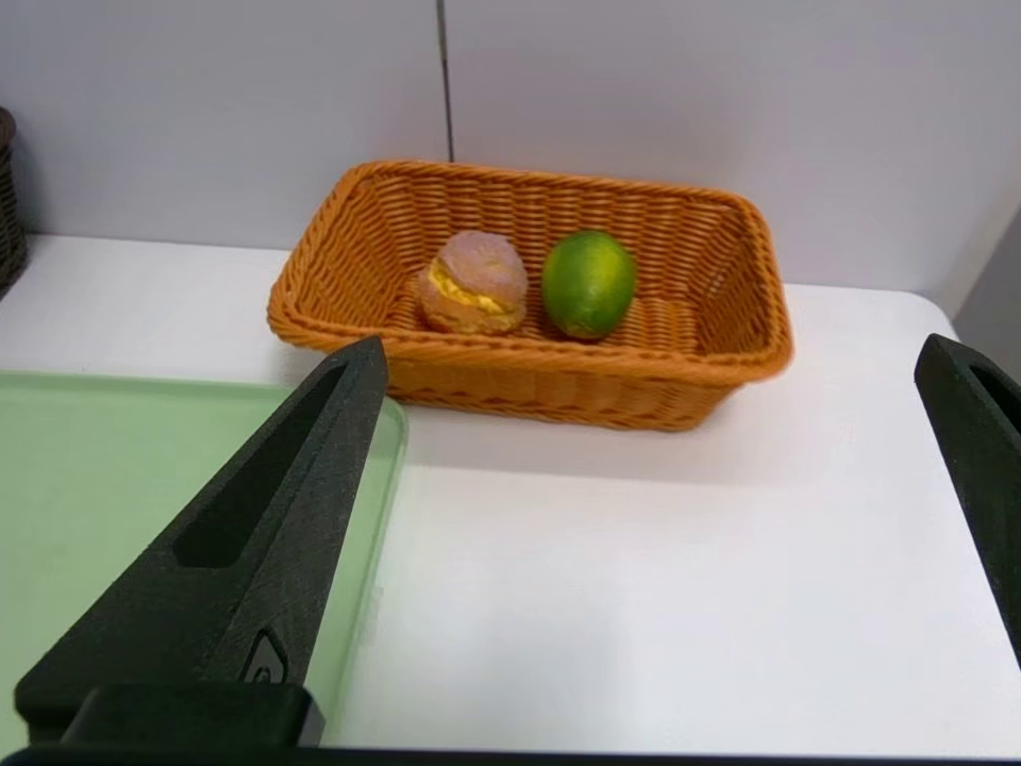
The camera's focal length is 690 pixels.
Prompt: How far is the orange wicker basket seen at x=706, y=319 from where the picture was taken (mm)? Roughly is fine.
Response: 500 millimetres.

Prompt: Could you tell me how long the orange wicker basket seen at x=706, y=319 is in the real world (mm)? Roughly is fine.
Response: 295 millimetres.

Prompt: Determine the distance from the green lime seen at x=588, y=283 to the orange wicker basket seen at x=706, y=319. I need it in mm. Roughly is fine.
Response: 104 millimetres.

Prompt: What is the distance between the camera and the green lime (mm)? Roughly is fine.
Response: 443 millimetres.

